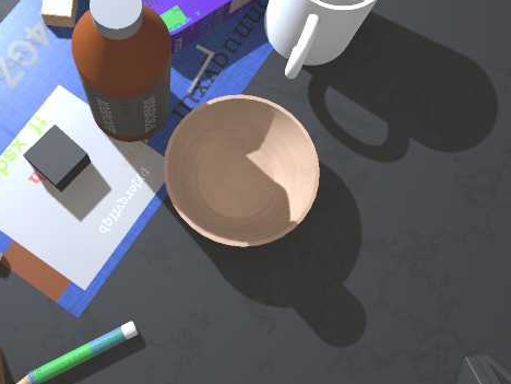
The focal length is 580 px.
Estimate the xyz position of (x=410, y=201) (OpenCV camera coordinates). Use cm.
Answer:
(12.9, 0.8, 49.6)

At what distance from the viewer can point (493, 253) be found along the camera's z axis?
1.631 feet

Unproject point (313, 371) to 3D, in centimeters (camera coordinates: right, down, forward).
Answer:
(4.4, 13.9, 45.2)

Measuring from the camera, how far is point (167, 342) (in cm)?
43.9

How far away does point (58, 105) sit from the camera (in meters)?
0.467

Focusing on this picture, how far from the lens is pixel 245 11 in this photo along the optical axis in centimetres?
51.2

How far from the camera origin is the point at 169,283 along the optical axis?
44.9cm

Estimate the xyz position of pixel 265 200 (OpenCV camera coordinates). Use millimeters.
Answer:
(8, 7, 472)

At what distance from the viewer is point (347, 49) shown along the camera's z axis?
51.9cm

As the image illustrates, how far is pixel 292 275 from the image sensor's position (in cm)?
46.6

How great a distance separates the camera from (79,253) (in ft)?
1.453

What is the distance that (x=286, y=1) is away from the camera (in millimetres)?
444
